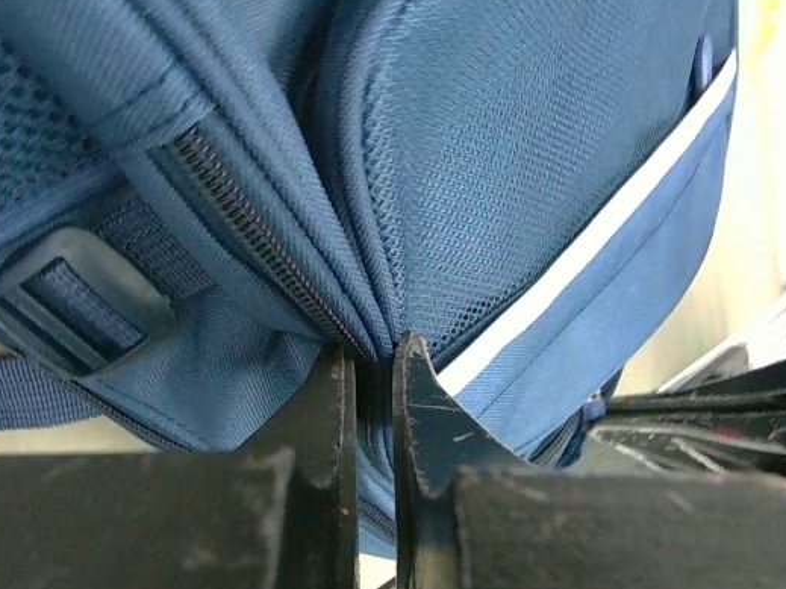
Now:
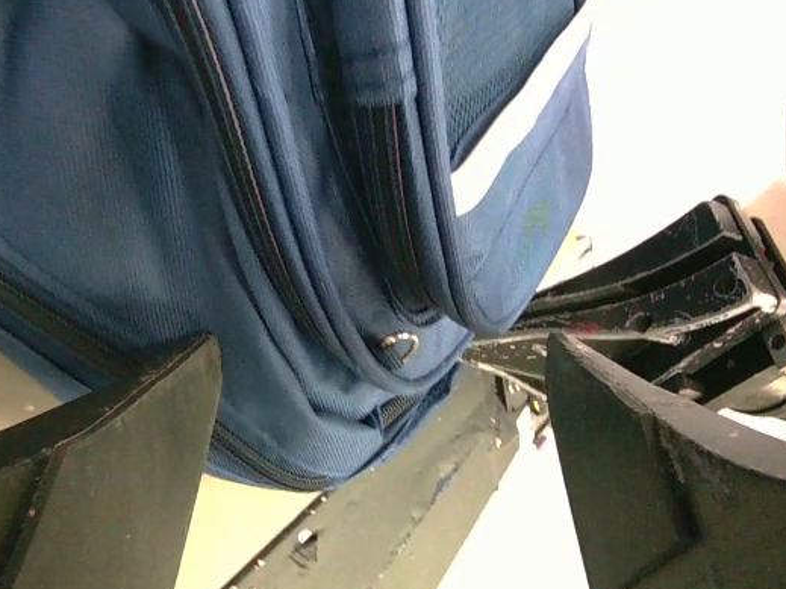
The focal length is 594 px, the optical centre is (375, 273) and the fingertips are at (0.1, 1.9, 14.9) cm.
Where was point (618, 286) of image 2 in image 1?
[766, 397]
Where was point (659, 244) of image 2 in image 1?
out of view
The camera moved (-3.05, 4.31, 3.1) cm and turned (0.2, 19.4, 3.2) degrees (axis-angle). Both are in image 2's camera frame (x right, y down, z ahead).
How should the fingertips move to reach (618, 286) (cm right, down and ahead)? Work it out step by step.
In image 1: (766, 397)
Lens distortion: small
Corrected for the turn = (766, 397) rotated by (-0.2, -19.4, -3.2) degrees = (528, 368)
Parallax in x = 528 - 618 = -90 px
Pixels from centre = 528 - 375 = 153 px
Depth = (focal length * move right - pixels from centre * move ahead) / parallax = (594 * (-3.05) - 153 * 3.1) / (-90) = (-1811.7 - 474.3) / (-90) = -2286 / (-90) = 25.4 cm
Right of the camera = (x - centre x) * depth / focal length = (618 - 375) * 25.4 / 594 = 10.4 cm
Down from the camera = (y - centre y) * depth / focal length = (286 - 273) * 25.4 / 594 = 0.6 cm
Offset = (right, down, depth) - fingertips = (10.4, 0.6, 25.4) - (0.1, 1.9, 14.9) = (10.3, -1.3, 10.5) cm
Would the fingertips close on that exact spot? no
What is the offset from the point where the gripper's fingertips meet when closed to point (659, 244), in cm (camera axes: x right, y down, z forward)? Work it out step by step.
In image 1: out of view, so can't triangulate
Depth by eye: about 24.7 cm
Right of the camera = (x - centre x) * depth / focal length = (659 - 375) * 24.7 / 594 = 11.8 cm
Down from the camera = (y - centre y) * depth / focal length = (244 - 273) * 24.7 / 594 = -1.2 cm
Offset = (right, down, depth) - fingertips = (11.8, -1.2, 24.7) - (0.1, 1.9, 14.9) = (11.7, -3.1, 9.8) cm
Would the fingertips close on that exact spot? no
